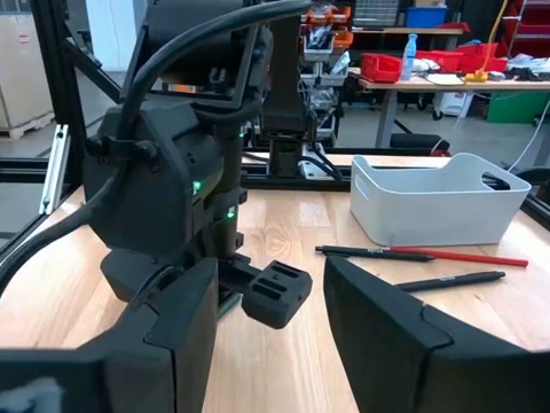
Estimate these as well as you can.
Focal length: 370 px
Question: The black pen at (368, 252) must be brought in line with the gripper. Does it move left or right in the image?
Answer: left

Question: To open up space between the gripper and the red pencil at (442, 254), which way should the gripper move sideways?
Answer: left

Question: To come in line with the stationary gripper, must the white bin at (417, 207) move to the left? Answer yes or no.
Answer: Yes.

